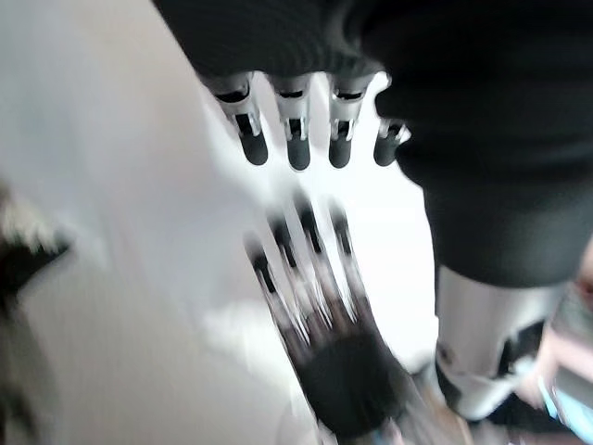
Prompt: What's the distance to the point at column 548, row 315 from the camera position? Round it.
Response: 3 inches.

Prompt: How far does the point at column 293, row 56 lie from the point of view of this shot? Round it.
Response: 3 inches.

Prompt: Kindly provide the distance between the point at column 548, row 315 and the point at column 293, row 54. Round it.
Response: 4 inches.

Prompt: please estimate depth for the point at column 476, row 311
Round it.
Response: 3 inches.

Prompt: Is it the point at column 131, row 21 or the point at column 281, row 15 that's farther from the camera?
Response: The point at column 131, row 21.

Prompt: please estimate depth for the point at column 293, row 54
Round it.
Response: 3 inches.

